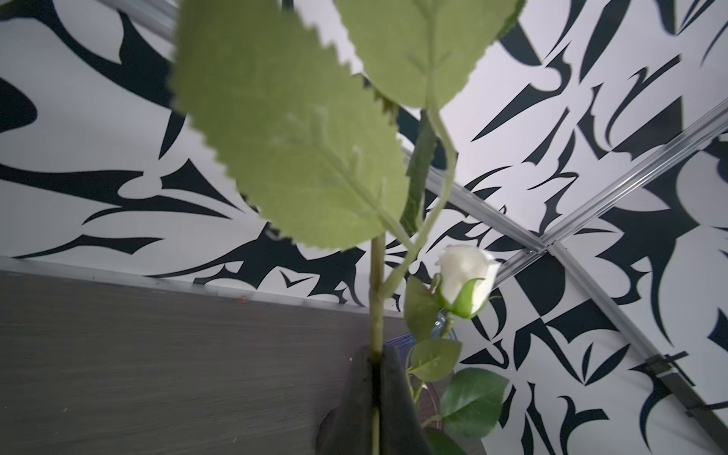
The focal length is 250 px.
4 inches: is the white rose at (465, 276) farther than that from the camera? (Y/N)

Y

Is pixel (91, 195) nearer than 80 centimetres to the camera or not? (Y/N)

Y

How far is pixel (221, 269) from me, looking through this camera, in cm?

Close to 50.1 centimetres.

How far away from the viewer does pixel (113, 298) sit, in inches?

That's 15.6 inches.

